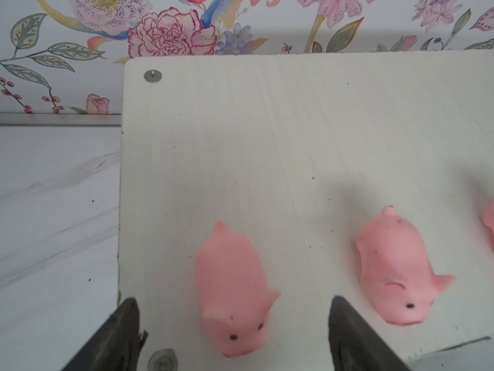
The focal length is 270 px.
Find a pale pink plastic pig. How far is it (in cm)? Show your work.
Position in the image: (402, 285)
Edges: (366, 295), (425, 247)
Apparent size = √((425 − 366)² + (295 − 247)²) = 76 px
Physical size ≈ 3.5 cm
Distance from the camera = focal length × physical size ÷ apparent size = 270 × 3.5 ÷ 76 = 12.4 cm
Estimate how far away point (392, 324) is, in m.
0.136
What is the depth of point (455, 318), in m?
0.140
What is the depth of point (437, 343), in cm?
13.4
